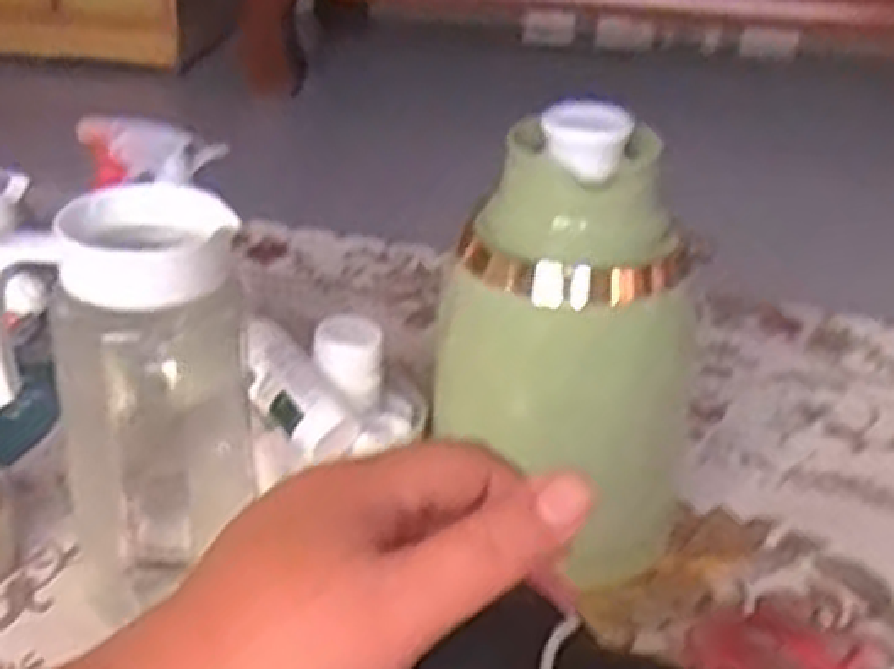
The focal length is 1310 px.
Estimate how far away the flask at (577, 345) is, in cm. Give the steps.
Opposite edges: (609, 102), (580, 588)
Physical span ≈ 25.0 cm
Span in the image = sqrt((609 - 580)^2 + (588 - 102)^2) = 487 px
Depth = focal length * physical span / span in the image = 1310 * 25.0 / 487 = 67.2 cm
